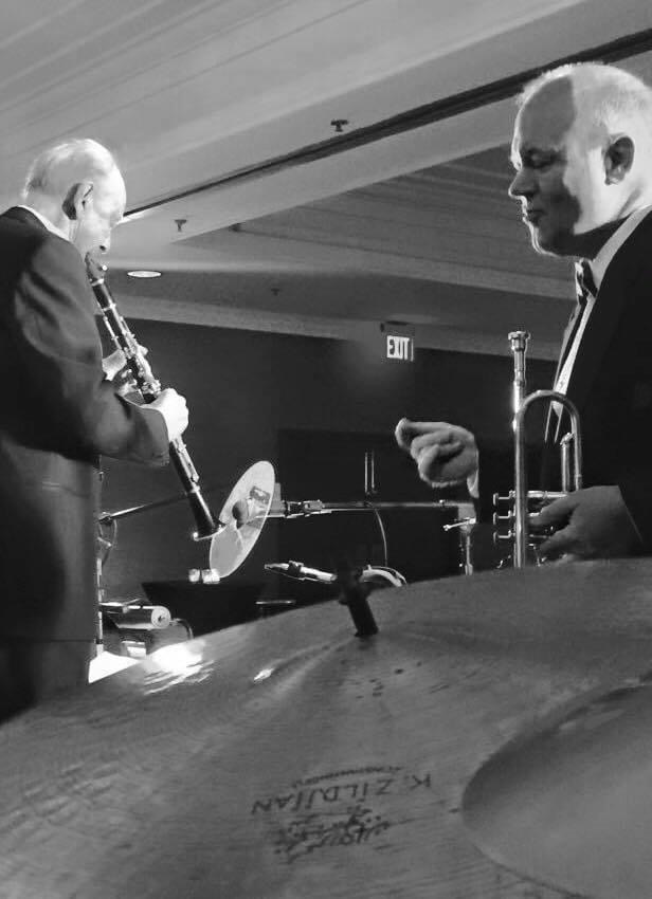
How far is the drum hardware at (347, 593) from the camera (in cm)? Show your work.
Edge pixels: (270, 563), (372, 637)
Actual span parallel to the image plane ~ 7.1 cm
Apparent span = sqrt((372 - 270)**2 + (637 - 563)**2) = 126 px
Focal length ~ 1320 px
Distance from the camera = focal length * actual span / apparent span = 1320 * 7.1 / 126 = 74.4 cm
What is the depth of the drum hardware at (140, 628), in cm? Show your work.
Edge pixels: (100, 630), (192, 630)
Actual span parallel to the image plane ~ 31.7 cm
Apparent span = 192 - 100 = 92 px
Distance from the camera = focal length * actual span / apparent span = 1320 * 31.7 / 92 = 454.8 cm
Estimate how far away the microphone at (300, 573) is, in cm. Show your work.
Edge pixels: (266, 564), (335, 582)
Actual span parallel to the image plane ~ 23.3 cm
Apparent span = sqrt((335 - 266)**2 + (582 - 564)**2) = 71 px
Distance from the camera = focal length * actual span / apparent span = 1320 * 23.3 / 71 = 433.2 cm
